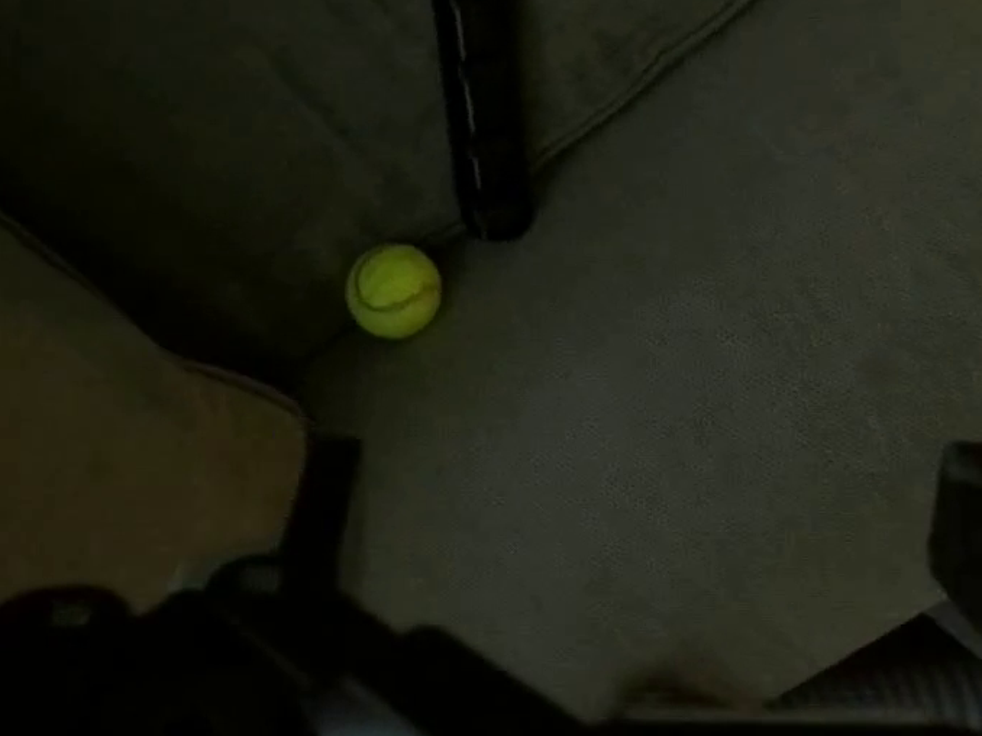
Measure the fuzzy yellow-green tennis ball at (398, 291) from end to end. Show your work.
Real size ≈ 6.3 cm
Edges: (345, 291), (442, 291)
Size in pixels = 442 - 345 = 97 px
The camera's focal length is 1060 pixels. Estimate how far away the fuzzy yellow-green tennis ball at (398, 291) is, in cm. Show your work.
Distance from the camera = focal length * real size / size in pixels = 1060 * 6.3 / 97 = 68.8 cm
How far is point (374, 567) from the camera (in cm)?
64.5
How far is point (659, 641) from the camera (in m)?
0.585
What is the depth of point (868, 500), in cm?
54.6
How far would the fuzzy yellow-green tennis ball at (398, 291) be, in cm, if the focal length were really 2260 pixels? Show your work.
Distance from the camera = focal length * real size / size in pixels = 2260 * 6.3 / 97 = 146.8 cm
